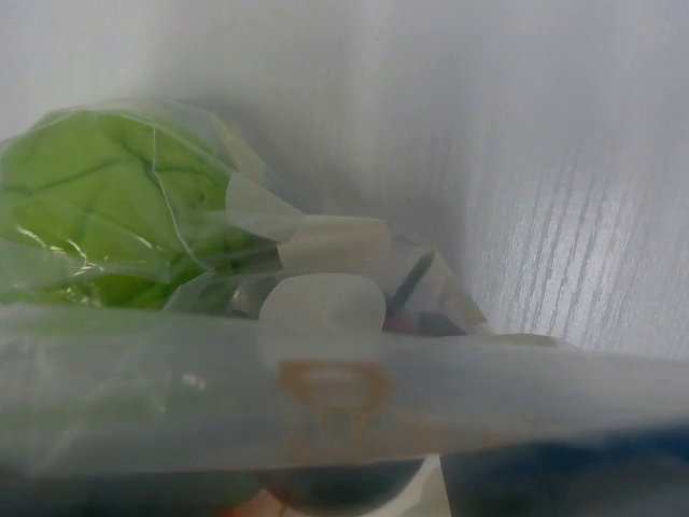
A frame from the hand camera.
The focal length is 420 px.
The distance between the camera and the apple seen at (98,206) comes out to 11.1 cm.
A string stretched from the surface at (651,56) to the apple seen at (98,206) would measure 16.2 cm.
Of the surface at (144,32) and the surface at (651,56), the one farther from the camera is the surface at (144,32).
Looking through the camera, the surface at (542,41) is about 12.6 cm away.
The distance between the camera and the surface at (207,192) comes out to 11.5 cm.
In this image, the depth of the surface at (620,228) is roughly 13.4 cm.
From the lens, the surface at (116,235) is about 10.9 cm away.
